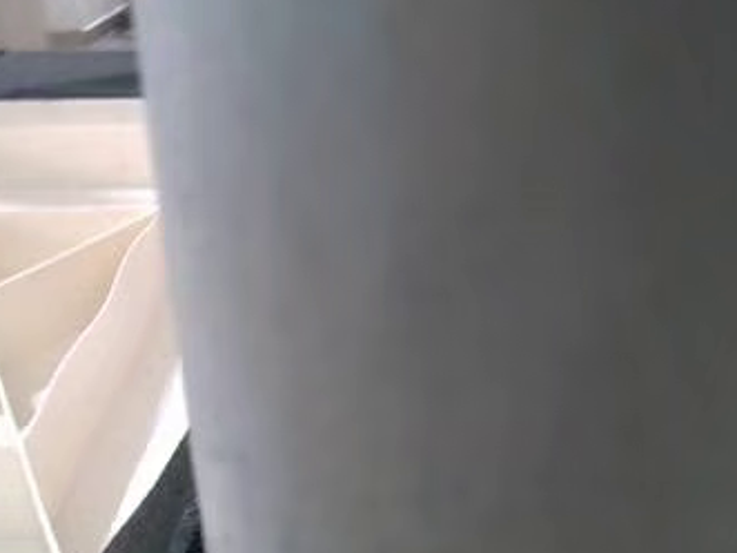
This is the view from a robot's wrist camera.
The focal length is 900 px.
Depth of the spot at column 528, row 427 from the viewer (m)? About 0.048 m
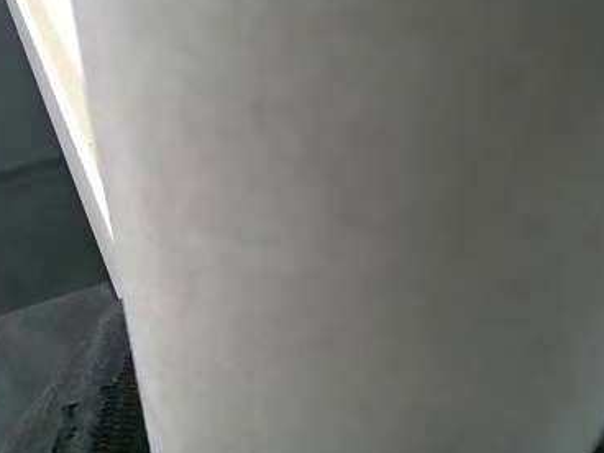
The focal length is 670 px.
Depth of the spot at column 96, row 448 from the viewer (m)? About 0.061 m
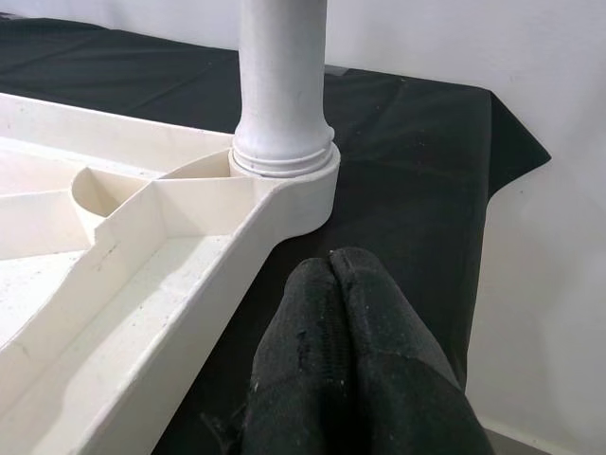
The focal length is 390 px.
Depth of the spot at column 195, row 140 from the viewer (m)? About 0.259 m
